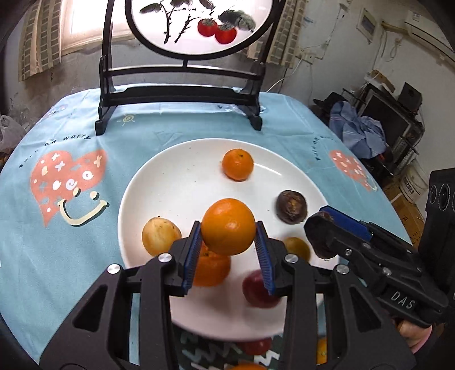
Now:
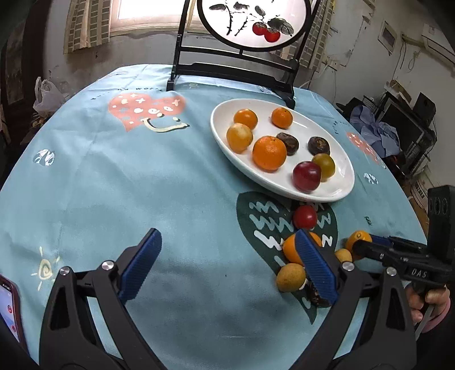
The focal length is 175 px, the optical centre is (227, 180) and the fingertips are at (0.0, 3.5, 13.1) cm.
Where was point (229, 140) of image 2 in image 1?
[145, 246]
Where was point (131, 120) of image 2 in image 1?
[48, 205]
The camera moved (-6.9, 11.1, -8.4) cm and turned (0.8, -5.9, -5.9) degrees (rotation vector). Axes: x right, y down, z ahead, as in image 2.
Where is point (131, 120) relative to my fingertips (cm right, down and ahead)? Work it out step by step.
In image 1: (48, 205)
Lens distortion: too large to triangulate
Estimated depth: about 24.7 cm
Right of the camera: about -16.0 cm
Down from the camera: about -10.0 cm
From the fingertips = (right, down, depth) - fingertips = (-16.0, -10.0, 24.7) - (0.0, 3.5, 13.1) = (-16.0, -13.5, 11.6) cm
Would closing now pinch that exact spot? no
